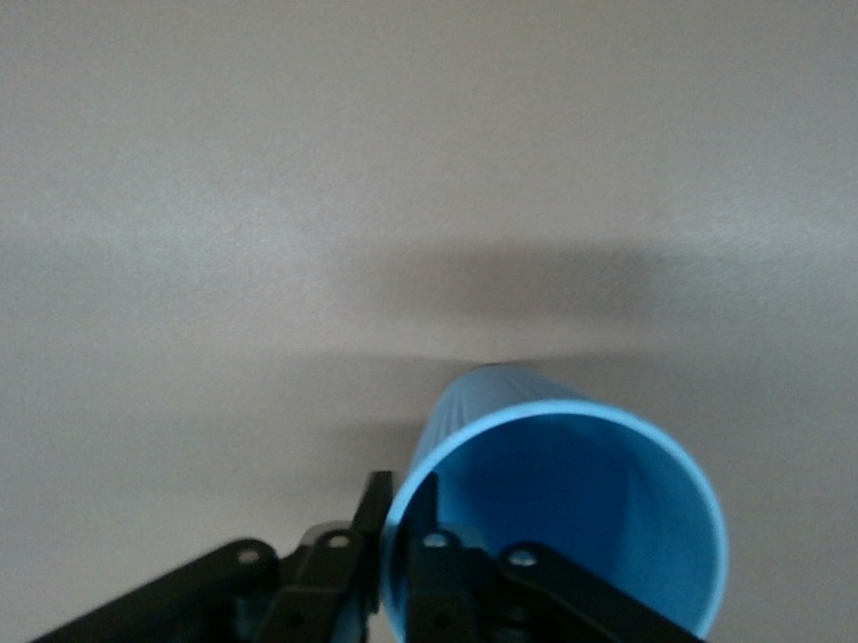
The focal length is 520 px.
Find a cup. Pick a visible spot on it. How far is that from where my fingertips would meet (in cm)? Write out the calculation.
Where the fingertips would meet: pixel (400, 523), depth ≈ 16.4 cm
Cup: pixel (546, 465), depth ≈ 21.4 cm
Ahead = object depth − fingertip depth = 21.4 − 16.4 = 5.0 cm
Right of the fingertips ≈ 5.7 cm
Down from the fingertips ≈ -0.5 cm
Distance = √(ahead² + right² + down²) = √(5.0² + 5.7² + (-0.5)²) = 7.6 cm
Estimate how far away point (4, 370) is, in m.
0.213
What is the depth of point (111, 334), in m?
0.212
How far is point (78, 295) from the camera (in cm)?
21.0
